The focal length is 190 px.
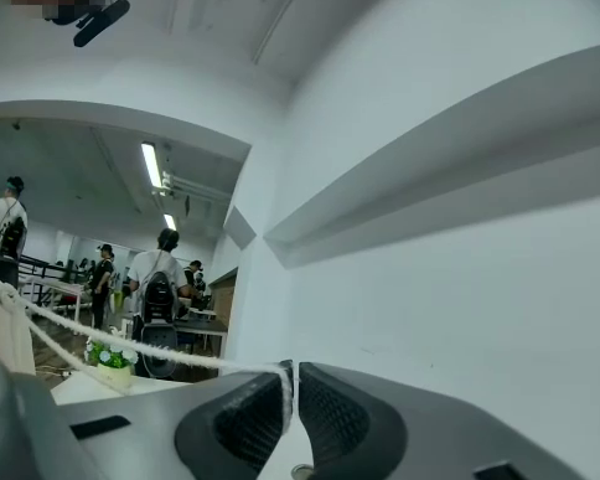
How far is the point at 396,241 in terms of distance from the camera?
480mm

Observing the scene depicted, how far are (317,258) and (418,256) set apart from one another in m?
0.429

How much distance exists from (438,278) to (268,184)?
0.983m

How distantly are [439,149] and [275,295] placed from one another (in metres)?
0.882

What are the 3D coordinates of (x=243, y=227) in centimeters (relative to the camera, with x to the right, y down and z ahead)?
(-32.4, -7.6, 105.9)

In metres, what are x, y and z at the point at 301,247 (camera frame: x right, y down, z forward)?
(0.010, 0.037, 0.937)

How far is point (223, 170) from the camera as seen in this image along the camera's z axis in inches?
120.65

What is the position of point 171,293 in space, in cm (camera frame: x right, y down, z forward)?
(-110.2, 43.0, 136.4)

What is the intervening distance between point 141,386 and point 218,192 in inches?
118.76

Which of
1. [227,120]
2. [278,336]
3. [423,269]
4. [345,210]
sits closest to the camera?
[423,269]

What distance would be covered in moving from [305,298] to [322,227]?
315 millimetres

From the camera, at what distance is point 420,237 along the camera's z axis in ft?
1.370

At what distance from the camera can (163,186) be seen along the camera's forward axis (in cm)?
294.1

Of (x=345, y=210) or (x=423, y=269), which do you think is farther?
(x=345, y=210)

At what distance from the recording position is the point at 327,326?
0.597 m

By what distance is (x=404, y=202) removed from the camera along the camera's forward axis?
49.0 cm

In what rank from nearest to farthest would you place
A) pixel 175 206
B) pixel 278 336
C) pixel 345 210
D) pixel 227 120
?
pixel 345 210 → pixel 278 336 → pixel 227 120 → pixel 175 206

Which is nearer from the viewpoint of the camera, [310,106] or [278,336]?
[278,336]

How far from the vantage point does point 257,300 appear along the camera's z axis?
88.7cm

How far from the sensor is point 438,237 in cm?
37.9

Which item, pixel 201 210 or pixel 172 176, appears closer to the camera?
pixel 172 176

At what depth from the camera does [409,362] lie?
1.072ft

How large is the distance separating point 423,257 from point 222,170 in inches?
132.59
